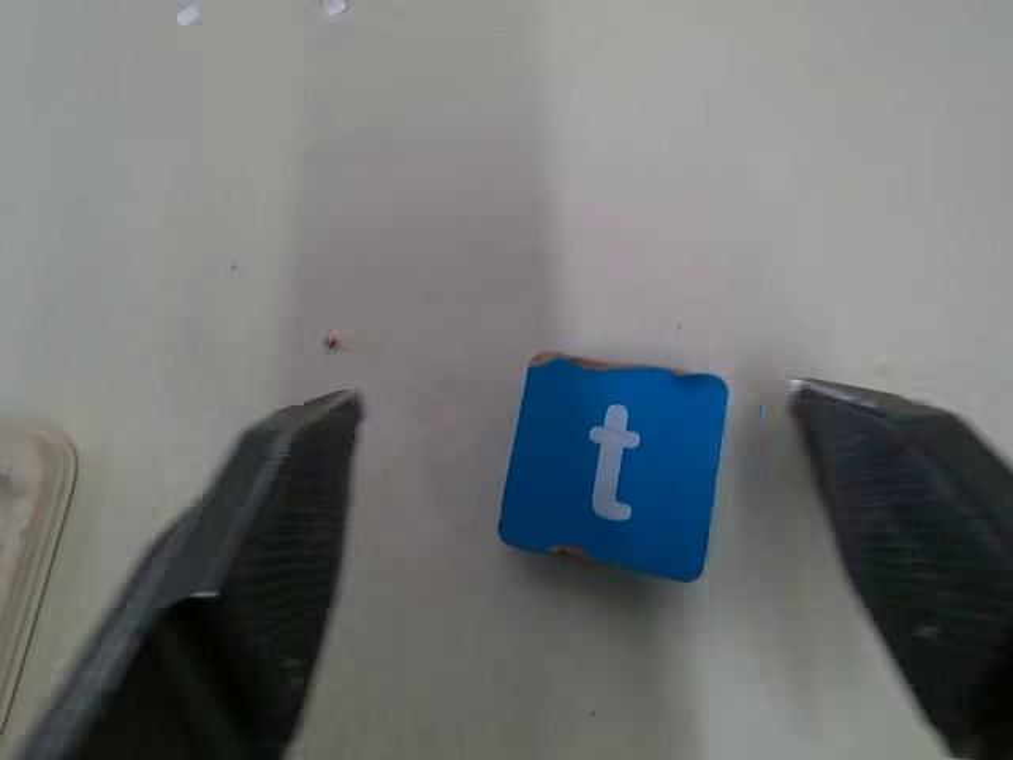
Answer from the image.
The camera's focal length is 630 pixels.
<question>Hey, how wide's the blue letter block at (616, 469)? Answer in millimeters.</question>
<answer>I'd say 30 millimeters.</answer>
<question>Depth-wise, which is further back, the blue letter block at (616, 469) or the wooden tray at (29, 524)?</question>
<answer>the wooden tray</answer>
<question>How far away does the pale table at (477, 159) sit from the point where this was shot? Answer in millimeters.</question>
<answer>Approximately 125 millimeters.</answer>
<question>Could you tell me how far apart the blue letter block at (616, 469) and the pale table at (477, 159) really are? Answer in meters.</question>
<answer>It's about 0.069 meters.</answer>
